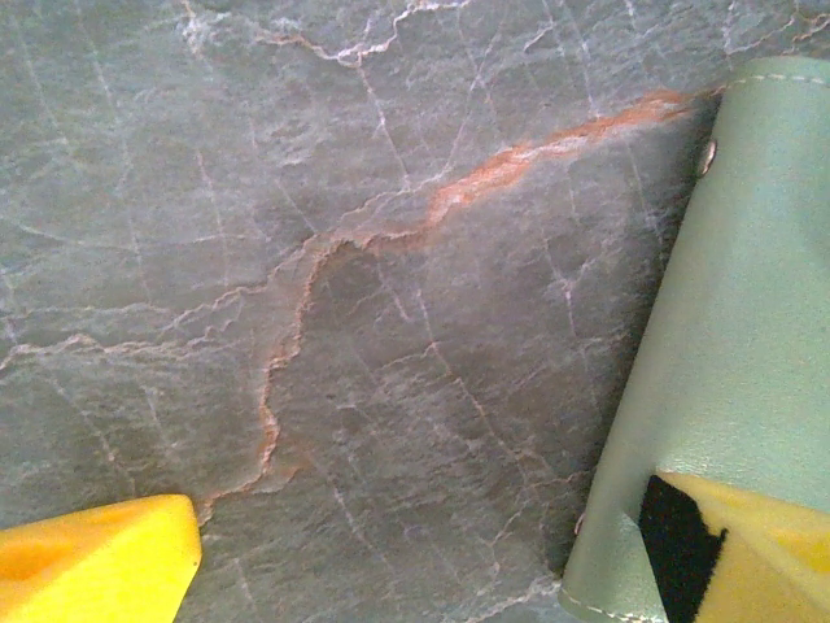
Operator: Looking down from my wrist, is the wallet at pixel (752, 325) off to my left?
Robot: no
Operator: What's the remaining forward stroke to the wallet at pixel (752, 325)?
Robot: 0.9 centimetres
Operator: From the hand camera, give the wallet at pixel (752, 325)'s vertical offset from the gripper centerline.
Robot: 3.2 centimetres up
